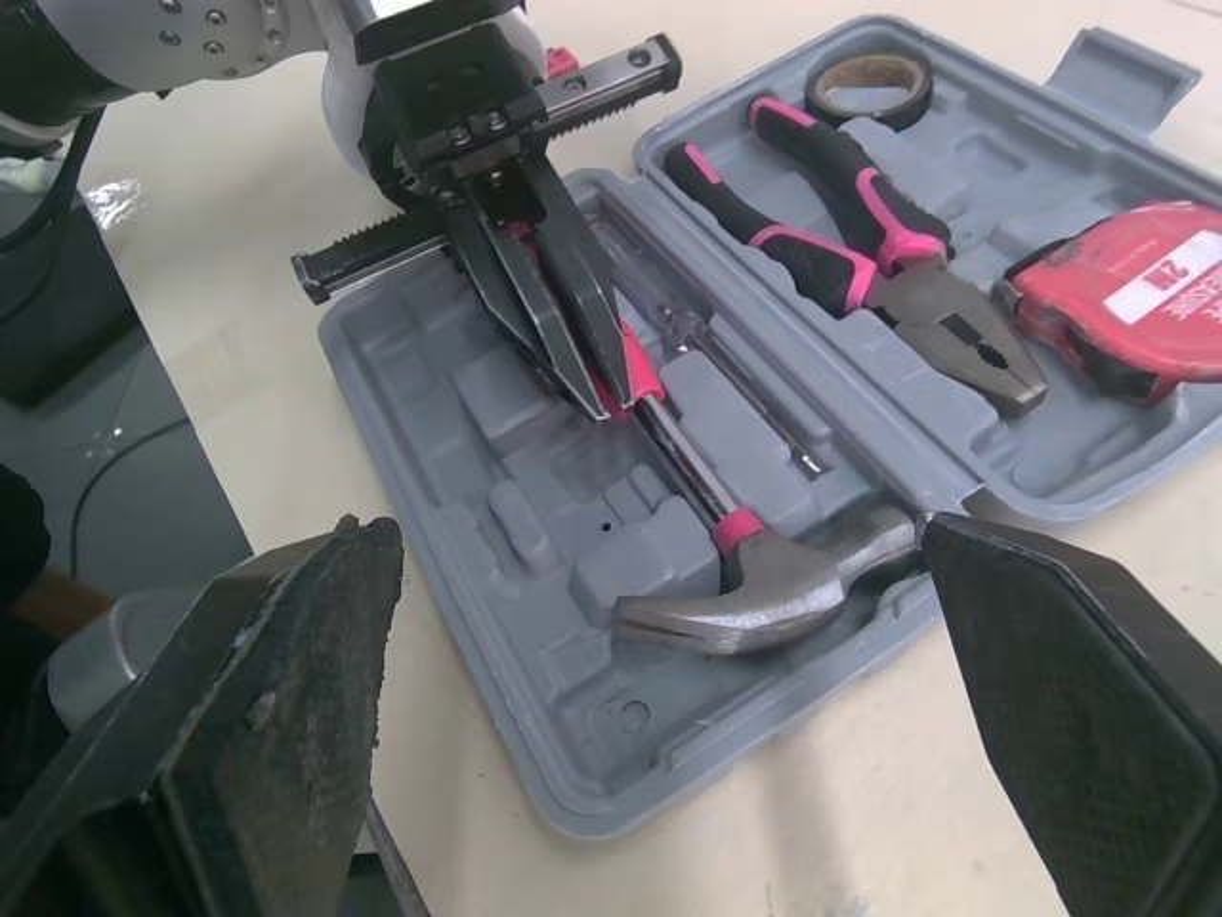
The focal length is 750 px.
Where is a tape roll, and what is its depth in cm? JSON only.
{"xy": [884, 86], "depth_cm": 28.5}
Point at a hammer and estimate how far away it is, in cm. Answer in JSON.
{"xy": [791, 587], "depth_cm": 18.3}
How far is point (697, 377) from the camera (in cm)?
22.4
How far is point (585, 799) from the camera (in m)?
0.169
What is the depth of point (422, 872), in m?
0.182
